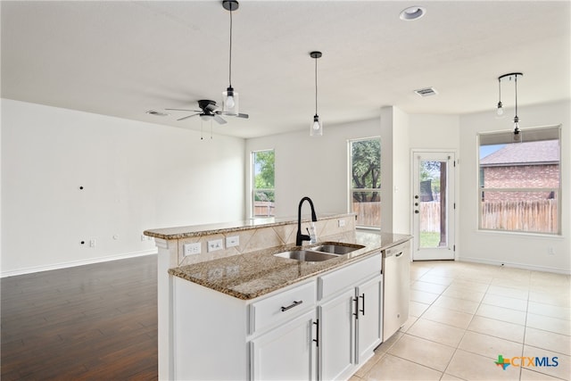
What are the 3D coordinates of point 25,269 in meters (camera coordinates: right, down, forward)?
(-4.02, 1.21, 4.73)

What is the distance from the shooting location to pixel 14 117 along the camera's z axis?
4.63 m

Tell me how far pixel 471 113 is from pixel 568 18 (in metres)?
3.21

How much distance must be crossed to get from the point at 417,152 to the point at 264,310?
5009 mm

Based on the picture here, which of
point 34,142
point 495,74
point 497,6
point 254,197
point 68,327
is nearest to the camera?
point 497,6

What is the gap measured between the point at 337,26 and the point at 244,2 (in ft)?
2.54

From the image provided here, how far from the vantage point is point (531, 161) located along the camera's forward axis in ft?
16.4

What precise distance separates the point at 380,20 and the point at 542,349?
9.75 feet

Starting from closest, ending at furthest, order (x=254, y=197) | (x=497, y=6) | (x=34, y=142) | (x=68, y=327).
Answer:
(x=497, y=6)
(x=68, y=327)
(x=34, y=142)
(x=254, y=197)

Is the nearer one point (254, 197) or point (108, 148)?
point (108, 148)

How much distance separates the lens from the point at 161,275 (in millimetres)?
1836

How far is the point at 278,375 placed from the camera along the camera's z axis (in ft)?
5.00

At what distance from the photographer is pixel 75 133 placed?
17.1ft

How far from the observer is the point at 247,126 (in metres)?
6.55

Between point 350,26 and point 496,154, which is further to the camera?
point 496,154

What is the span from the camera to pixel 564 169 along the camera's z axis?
15.4ft

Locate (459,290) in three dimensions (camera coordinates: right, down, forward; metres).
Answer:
(2.26, 1.29, 3.96)

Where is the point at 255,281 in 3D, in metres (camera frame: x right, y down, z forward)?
(-0.15, 0.46, 1.55)

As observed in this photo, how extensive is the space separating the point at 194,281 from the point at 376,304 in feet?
4.86

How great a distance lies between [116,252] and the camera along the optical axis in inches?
226

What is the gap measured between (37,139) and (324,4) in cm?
500

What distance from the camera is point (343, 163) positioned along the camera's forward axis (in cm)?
641

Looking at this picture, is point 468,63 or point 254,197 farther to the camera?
point 254,197
